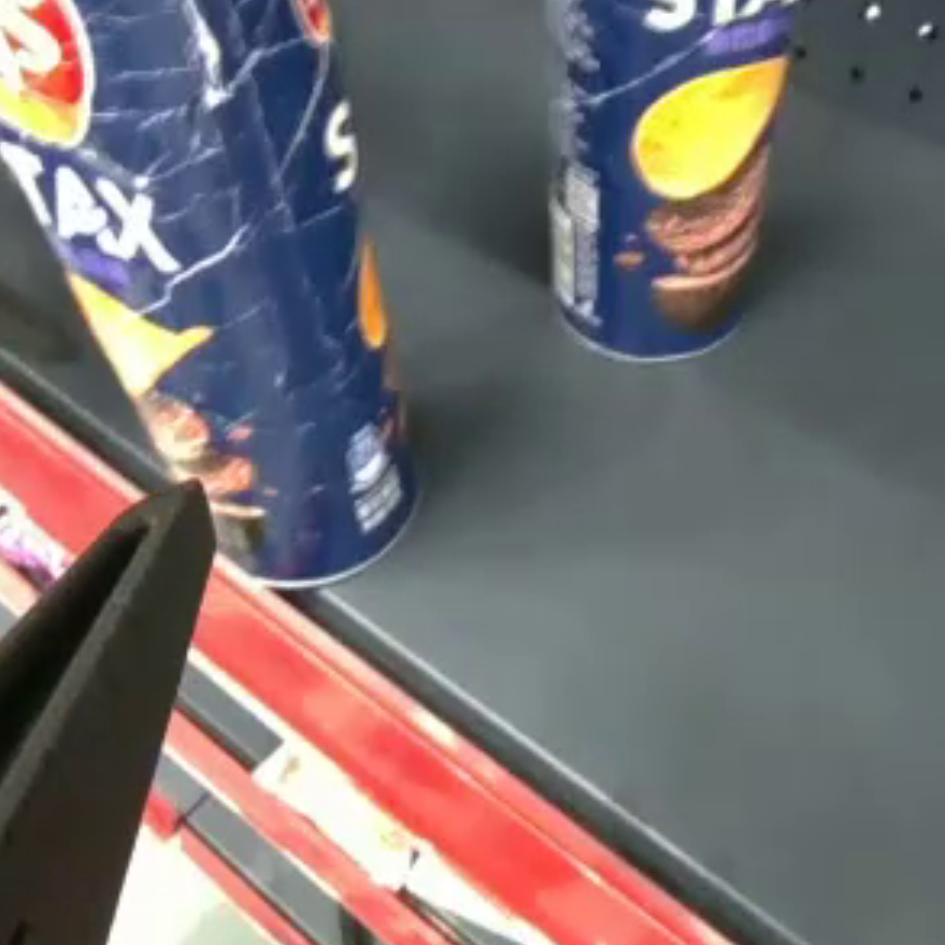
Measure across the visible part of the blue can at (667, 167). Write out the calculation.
Real size ≈ 5.7 cm
Endpoints: (556, 167), (765, 167)
Size in pixels = 765 − 556 = 209 px
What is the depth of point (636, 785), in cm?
25.3
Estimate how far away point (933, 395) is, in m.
0.320
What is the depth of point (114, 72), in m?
0.158
